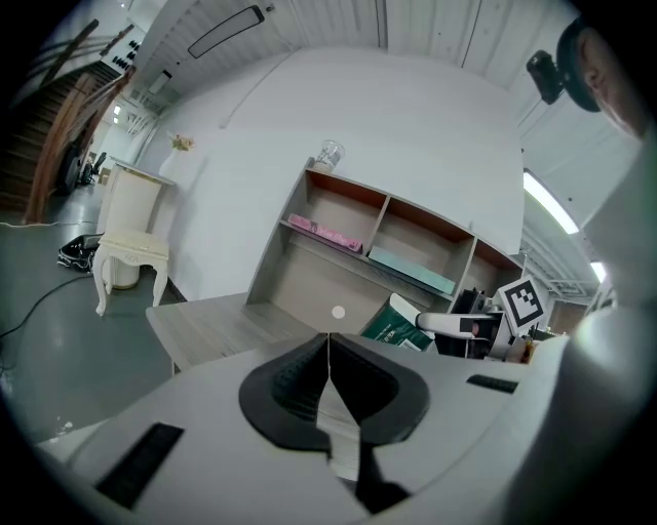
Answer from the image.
1. distance camera point <337, 134>
0.631 m.
2. distance camera point <202, 205>
0.809 m.
3. distance camera point <323, 202>
0.621 m.
4. distance camera point <202, 359>
0.239 m.
